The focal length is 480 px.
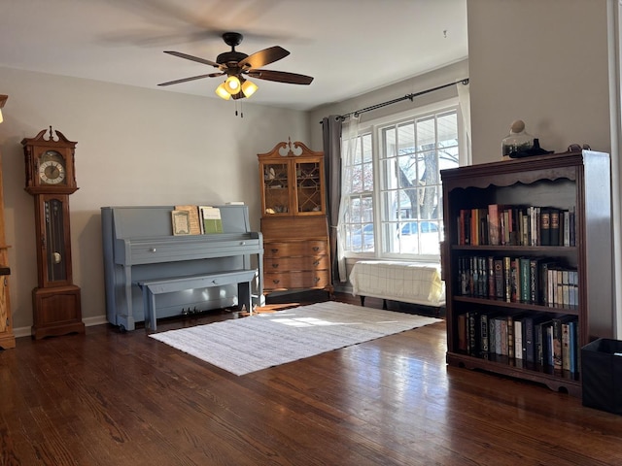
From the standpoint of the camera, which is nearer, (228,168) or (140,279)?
(140,279)

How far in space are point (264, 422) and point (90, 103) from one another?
4169 millimetres

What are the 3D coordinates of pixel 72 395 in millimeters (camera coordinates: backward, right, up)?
(-2904, -1453, -991)

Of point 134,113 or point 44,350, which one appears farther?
point 134,113

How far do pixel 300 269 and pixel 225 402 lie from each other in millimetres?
3322

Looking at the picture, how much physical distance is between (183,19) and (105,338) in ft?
9.47

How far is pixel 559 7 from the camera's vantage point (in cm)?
291

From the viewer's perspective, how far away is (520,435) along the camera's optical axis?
217 cm

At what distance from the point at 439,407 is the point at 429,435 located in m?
0.35

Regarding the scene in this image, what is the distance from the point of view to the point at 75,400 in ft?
9.25

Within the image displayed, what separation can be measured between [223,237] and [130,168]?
1306mm

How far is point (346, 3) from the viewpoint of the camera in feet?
11.5

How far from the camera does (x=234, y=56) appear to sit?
12.6ft

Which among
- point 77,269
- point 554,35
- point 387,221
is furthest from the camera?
point 387,221

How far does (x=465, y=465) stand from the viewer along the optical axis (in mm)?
1913

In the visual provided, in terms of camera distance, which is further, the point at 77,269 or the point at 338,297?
the point at 338,297

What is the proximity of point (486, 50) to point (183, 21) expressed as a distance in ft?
7.53

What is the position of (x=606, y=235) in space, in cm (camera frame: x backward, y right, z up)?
(-272, 169, -1)

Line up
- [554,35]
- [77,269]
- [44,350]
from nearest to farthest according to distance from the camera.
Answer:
[554,35] → [44,350] → [77,269]

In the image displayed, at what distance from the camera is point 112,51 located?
432cm

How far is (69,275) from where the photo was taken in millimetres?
4730

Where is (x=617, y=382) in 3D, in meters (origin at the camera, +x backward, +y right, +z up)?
(-2.36, 1.52, -0.74)

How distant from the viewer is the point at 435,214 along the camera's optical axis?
209 inches
